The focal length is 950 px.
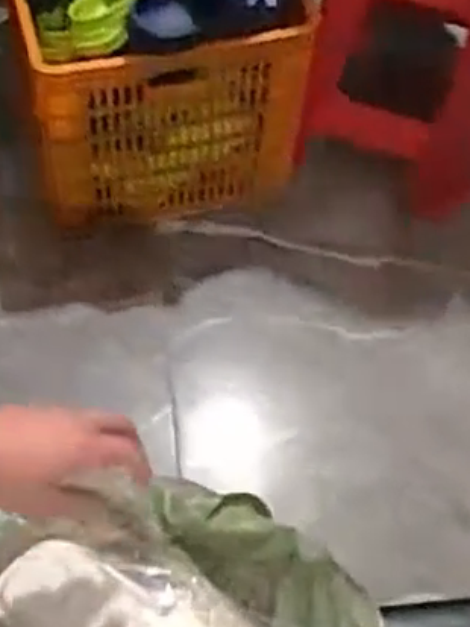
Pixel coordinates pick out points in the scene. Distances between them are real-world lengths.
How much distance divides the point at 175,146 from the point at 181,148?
0.012 m

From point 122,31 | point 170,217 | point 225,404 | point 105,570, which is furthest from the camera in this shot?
point 170,217

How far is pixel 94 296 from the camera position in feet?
6.032

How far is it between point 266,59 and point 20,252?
2.121ft

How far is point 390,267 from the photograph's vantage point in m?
1.879

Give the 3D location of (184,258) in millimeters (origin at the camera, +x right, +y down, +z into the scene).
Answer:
(-99, -105, 1847)

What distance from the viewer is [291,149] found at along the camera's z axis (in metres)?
1.775

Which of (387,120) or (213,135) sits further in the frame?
(387,120)

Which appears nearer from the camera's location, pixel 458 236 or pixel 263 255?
pixel 263 255

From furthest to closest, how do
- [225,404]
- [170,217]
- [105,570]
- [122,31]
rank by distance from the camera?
[170,217] → [225,404] → [122,31] → [105,570]

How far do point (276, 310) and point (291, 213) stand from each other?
0.899 ft

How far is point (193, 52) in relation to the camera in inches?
60.15

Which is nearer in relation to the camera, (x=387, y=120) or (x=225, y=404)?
(x=225, y=404)

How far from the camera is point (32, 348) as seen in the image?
176.2 cm

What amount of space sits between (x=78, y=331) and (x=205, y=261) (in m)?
0.281

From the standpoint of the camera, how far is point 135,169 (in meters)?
1.781

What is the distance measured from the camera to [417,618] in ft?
3.468

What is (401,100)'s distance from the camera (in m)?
1.916

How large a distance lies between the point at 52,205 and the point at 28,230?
0.237 ft

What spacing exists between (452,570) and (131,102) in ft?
3.030

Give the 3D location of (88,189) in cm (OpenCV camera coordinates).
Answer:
(-28.8, -24.3, 187.0)

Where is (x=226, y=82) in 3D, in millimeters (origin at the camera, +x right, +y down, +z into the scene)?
(-16, -387, 1633)

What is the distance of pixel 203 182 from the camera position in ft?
5.993
